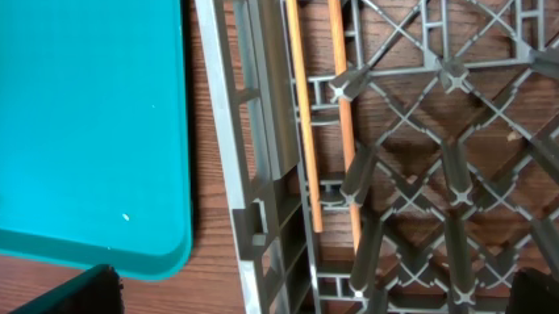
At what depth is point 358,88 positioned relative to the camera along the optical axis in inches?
8.73

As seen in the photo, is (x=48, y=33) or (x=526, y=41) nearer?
(x=526, y=41)

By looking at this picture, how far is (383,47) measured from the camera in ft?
0.824

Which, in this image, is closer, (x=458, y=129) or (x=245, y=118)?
(x=458, y=129)

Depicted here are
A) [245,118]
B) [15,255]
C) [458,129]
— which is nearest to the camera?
[458,129]

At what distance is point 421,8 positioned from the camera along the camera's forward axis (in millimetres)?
241

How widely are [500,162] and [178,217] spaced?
24.6cm

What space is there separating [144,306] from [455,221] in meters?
0.284

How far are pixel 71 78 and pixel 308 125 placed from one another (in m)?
0.205

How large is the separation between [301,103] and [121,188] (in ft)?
0.604

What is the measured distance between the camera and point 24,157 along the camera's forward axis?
1.291 feet

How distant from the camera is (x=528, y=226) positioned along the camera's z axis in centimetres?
27.1

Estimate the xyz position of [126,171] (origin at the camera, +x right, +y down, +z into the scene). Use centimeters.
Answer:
(-12.4, 1.1, 36.2)

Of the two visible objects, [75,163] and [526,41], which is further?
[75,163]

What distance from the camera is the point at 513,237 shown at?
277mm

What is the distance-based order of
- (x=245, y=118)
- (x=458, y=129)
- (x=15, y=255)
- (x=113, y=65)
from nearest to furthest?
(x=458, y=129)
(x=245, y=118)
(x=113, y=65)
(x=15, y=255)

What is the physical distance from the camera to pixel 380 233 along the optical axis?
0.277 metres

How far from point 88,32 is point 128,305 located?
0.242m

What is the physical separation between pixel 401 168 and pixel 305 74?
0.301ft

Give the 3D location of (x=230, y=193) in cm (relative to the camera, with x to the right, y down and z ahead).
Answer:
(-2.4, 1.8, 22.0)

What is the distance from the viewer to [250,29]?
231mm

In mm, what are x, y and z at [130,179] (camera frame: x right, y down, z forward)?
(-121, 18, 362)

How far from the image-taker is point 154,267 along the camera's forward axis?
14.46 inches
